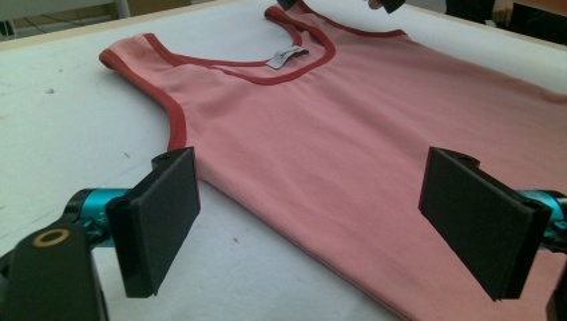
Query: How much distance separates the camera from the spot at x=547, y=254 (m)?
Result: about 0.14 m
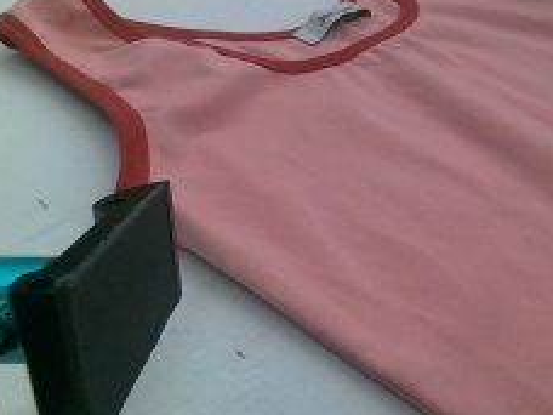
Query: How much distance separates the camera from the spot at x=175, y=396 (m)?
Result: about 0.13 m
